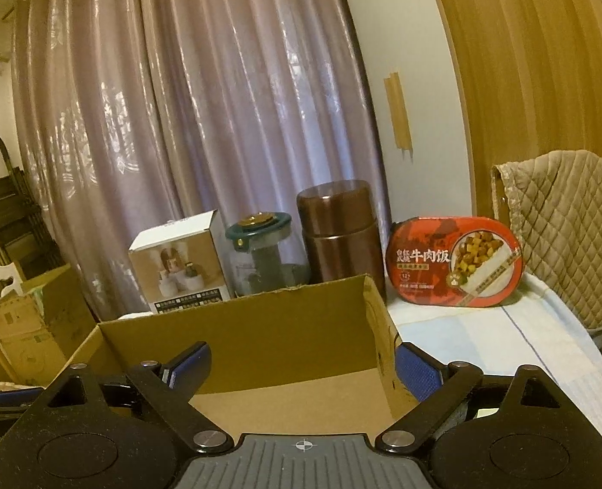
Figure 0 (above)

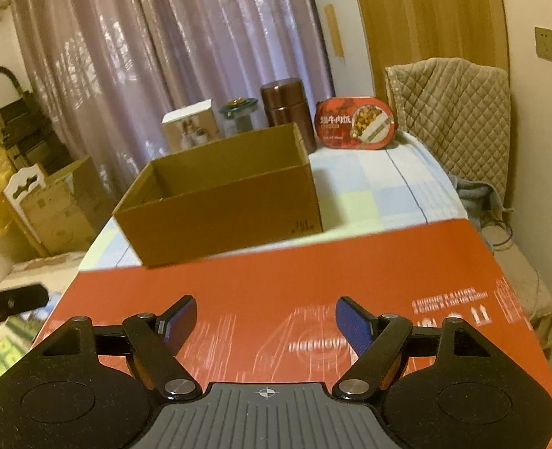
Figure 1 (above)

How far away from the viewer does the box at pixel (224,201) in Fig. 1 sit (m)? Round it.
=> 0.44 meters
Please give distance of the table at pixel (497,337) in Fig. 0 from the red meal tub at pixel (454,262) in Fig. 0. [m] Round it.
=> 0.13 meters
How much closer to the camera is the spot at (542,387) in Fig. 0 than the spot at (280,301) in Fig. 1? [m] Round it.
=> 0.33 meters
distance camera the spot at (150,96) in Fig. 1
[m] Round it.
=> 1.51 meters
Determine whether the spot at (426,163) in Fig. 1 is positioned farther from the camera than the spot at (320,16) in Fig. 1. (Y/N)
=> N
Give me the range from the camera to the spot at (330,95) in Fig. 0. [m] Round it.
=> 1.22 meters
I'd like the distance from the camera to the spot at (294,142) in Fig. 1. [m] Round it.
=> 0.60 meters
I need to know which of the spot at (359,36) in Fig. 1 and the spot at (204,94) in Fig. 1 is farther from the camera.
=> the spot at (204,94) in Fig. 1
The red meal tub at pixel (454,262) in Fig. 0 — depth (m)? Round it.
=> 0.42 meters
